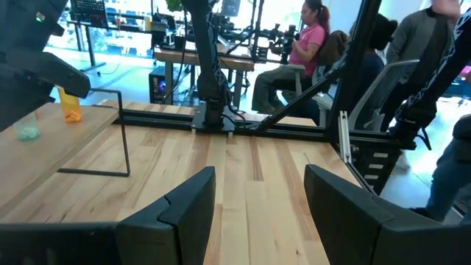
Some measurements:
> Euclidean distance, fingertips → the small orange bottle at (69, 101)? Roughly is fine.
~36cm
